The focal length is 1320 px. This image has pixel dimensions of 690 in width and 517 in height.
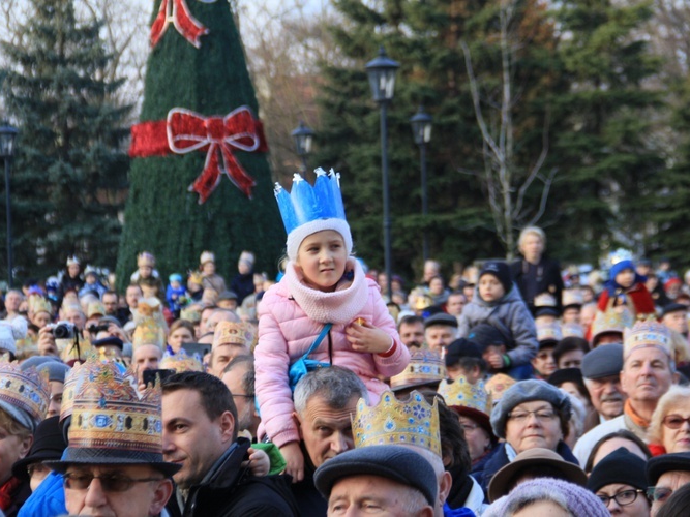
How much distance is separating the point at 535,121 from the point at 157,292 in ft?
63.4

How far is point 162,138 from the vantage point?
2684cm

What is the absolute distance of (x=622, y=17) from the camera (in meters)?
35.5

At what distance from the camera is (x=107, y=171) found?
36380 mm

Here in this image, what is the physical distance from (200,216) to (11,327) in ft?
50.5

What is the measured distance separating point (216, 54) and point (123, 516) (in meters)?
22.9

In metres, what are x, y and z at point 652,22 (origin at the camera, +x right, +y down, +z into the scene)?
(10.15, -7.81, 43.62)

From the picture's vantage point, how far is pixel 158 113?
26701 millimetres

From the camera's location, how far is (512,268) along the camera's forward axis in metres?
13.0

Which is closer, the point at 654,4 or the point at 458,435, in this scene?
the point at 458,435

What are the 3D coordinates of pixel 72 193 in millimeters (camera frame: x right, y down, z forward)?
(-7486, -1779, 36184)

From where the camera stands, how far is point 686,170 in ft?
117

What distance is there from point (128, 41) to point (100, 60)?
18.4 ft

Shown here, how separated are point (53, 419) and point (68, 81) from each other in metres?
31.9

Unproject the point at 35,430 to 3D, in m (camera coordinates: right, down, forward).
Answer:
(-1.37, 0.76, 5.81)

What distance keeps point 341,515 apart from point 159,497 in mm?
731

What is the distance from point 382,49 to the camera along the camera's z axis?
18.1m

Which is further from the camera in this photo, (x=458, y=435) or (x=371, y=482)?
(x=458, y=435)

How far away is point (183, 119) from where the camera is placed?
2663 cm

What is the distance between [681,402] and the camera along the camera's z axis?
6496mm

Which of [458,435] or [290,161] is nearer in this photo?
[458,435]

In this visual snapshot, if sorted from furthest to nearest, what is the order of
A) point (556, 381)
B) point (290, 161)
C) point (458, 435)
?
point (290, 161) → point (556, 381) → point (458, 435)

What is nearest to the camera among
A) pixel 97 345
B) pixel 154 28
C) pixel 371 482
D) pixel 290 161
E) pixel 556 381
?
pixel 371 482
